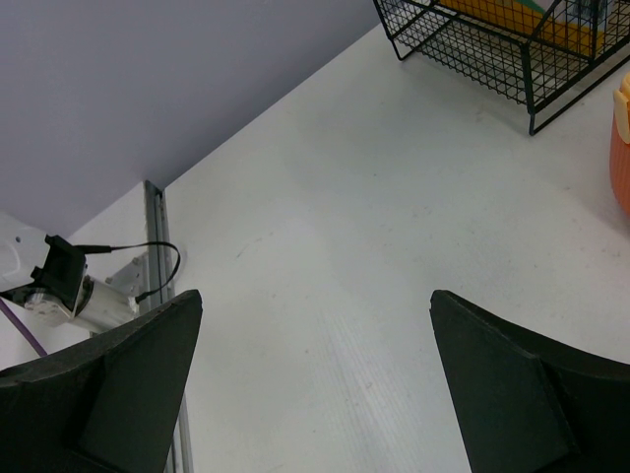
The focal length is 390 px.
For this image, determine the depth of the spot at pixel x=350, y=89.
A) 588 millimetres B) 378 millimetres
A

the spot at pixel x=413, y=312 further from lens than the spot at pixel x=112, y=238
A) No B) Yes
A

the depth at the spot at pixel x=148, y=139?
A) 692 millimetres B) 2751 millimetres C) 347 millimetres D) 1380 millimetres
A

